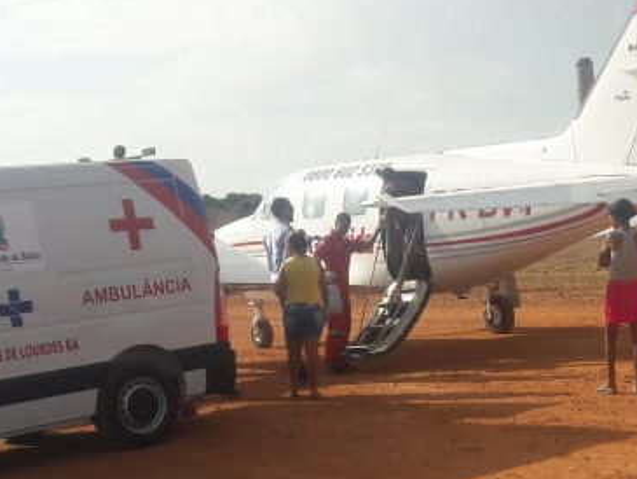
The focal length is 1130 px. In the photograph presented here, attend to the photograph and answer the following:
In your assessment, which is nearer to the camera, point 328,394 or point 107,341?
point 107,341

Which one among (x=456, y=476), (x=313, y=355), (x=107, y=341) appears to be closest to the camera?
(x=456, y=476)

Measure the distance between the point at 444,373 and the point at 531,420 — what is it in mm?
3728

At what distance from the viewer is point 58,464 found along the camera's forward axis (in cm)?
970

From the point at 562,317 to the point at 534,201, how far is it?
294 inches

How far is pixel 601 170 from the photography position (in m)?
14.9

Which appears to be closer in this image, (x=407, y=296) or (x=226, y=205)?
(x=407, y=296)

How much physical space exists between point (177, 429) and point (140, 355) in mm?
1343

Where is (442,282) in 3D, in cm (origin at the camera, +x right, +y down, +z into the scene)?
(173, 60, 1571)

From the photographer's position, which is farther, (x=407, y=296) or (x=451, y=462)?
(x=407, y=296)

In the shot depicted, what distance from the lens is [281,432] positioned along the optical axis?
10388 mm

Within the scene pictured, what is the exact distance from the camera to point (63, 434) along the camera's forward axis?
441 inches

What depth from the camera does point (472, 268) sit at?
15.6 meters

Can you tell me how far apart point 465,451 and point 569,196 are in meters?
4.21

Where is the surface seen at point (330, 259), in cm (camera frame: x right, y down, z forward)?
(15, 25, 1391)

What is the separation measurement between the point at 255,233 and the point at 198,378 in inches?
352

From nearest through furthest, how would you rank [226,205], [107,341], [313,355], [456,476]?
[456,476], [107,341], [313,355], [226,205]

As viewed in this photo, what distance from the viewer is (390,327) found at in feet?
47.3

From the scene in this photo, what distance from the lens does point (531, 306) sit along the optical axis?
836 inches

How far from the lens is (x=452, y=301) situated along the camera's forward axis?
24.2m

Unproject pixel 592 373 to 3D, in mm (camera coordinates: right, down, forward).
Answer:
(3094, 1508, 12628)

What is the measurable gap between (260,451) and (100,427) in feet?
4.61

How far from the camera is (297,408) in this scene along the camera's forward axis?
1168cm
